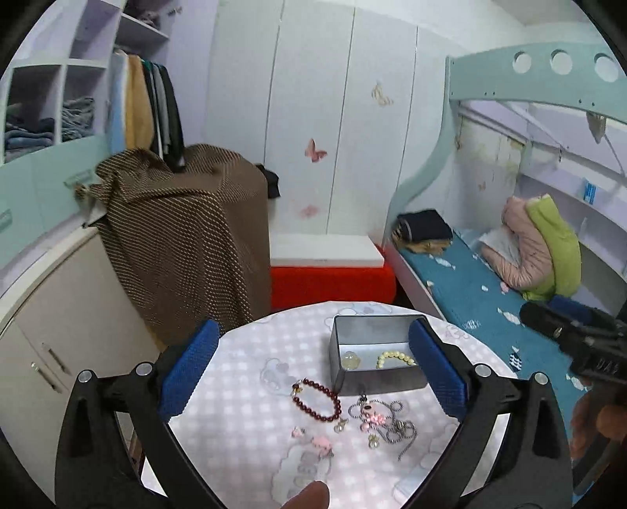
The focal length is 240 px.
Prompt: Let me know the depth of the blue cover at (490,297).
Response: 0.917 meters

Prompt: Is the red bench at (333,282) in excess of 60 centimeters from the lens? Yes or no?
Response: yes

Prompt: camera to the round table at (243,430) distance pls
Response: 0.219 meters

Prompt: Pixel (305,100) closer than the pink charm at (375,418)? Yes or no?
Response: no

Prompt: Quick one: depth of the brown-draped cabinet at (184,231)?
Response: 0.584 meters

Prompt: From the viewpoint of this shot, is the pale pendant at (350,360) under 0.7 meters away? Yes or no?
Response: yes

